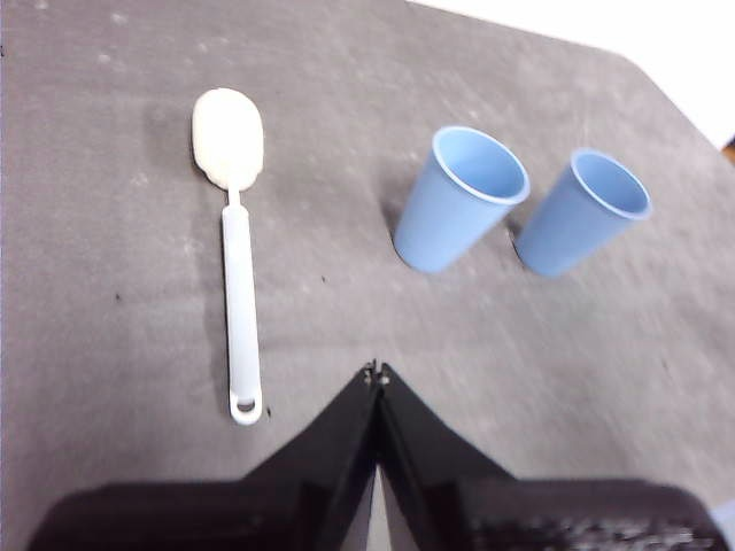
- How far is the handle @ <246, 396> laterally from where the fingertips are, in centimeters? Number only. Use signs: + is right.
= -8.1
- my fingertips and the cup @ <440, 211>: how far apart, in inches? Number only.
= 11.1
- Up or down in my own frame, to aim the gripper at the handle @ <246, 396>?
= down
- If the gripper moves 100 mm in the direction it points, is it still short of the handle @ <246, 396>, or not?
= yes
